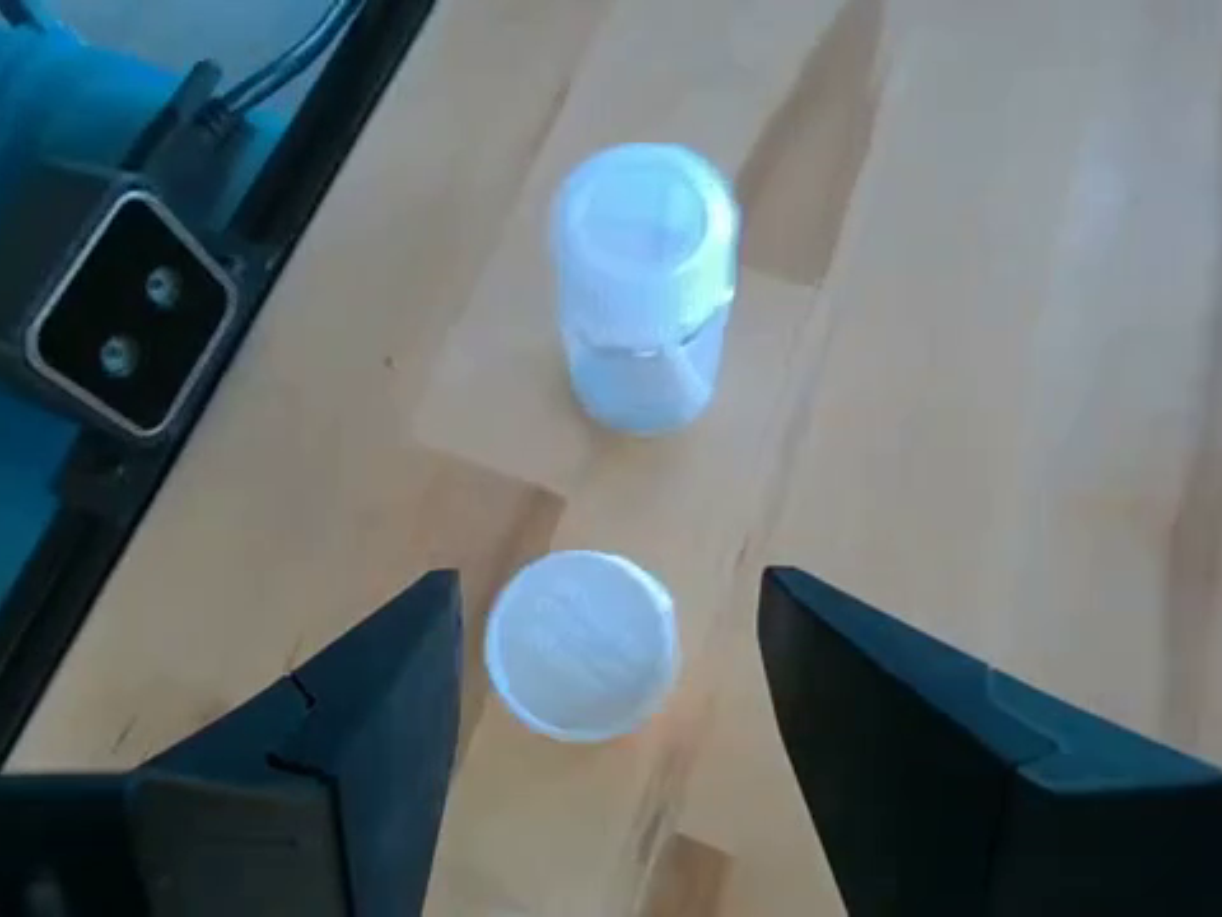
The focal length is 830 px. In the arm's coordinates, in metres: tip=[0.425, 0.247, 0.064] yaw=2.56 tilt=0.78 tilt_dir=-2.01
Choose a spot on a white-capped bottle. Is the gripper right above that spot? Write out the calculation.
White-capped bottle: pixel (645, 207)
Where the gripper would land: (643, 680)
Gap right in the picture ~ 0.005 m
Gap up in the picture ~ 0.069 m
Picture right, in the arm's axes = (cos(yaw), sin(yaw)) = (cos(2.56), sin(2.56)) = (-0.836, 0.549)
Picture up, in the arm's axes = (-sin(yaw), cos(yaw)) = (-0.549, -0.836)
Move = gap right * picture right + gap up * picture up = 0.005 * (-0.836, 0.549) + 0.069 * (-0.549, -0.836) = (-0.042, -0.055) m
Target = tip + move = (0.425, 0.247) + (-0.042, -0.055) = (0.383, 0.192) m
Distance to move = sqrt((-0.042)**2 + (-0.055)**2) = 0.069 m
Lined up (within 0.02 m)? 0.069 >= 0.02, so no
